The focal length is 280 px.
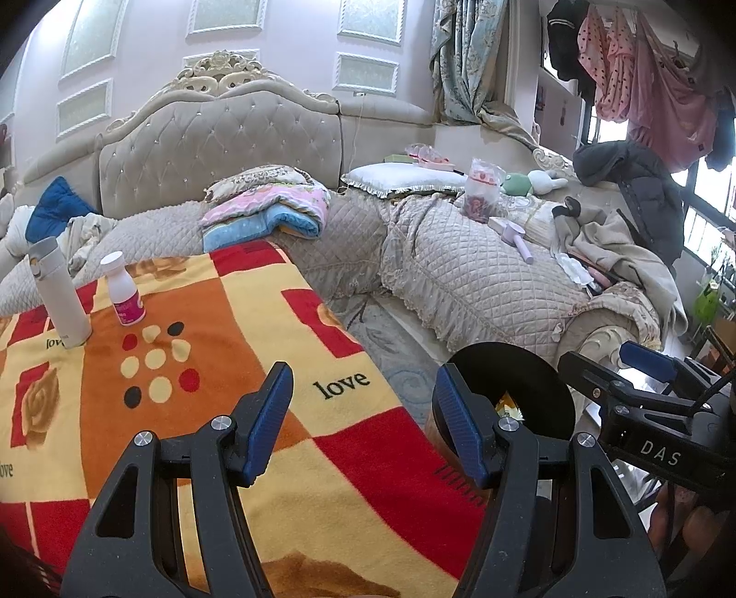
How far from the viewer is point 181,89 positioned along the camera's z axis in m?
1.00

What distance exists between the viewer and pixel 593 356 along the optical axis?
1.684 ft

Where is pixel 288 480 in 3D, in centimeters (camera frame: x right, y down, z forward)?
(-6.1, 14.4, 19.0)

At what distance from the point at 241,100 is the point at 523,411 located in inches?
68.64

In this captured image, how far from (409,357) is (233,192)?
93.5 centimetres

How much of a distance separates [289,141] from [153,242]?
914mm

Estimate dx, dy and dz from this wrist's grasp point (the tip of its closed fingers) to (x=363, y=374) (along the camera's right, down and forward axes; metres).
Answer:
(-0.001, 0.046, 0.177)

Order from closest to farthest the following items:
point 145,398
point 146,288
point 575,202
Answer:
1. point 145,398
2. point 146,288
3. point 575,202

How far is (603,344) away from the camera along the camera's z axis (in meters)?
0.48

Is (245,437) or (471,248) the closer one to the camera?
(245,437)

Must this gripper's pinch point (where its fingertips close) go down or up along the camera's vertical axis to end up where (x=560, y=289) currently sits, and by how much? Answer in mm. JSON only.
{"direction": "up", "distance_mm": 69}

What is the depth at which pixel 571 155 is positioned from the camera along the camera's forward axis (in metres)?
2.09

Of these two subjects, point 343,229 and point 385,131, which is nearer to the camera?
point 343,229

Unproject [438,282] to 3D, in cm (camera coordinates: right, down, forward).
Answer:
(26.6, -6.5, 99.1)

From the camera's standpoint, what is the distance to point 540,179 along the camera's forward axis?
1.07 meters

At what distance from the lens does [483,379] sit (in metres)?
0.41

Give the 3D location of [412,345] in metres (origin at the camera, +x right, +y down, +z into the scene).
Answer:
(0.188, 0.173, 1.079)

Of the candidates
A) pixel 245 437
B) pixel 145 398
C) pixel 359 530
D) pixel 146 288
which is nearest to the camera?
pixel 245 437

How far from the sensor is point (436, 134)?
1783 millimetres

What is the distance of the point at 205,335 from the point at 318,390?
0.17m

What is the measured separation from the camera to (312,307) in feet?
1.32

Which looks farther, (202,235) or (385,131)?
(385,131)

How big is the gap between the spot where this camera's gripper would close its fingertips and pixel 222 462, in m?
0.08

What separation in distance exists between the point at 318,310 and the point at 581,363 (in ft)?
1.09

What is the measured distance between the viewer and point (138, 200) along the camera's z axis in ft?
3.58

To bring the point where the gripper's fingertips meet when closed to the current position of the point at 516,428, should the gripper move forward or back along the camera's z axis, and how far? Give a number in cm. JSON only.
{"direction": "back", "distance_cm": 5.7}

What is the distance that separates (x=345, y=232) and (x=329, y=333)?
33.11 inches
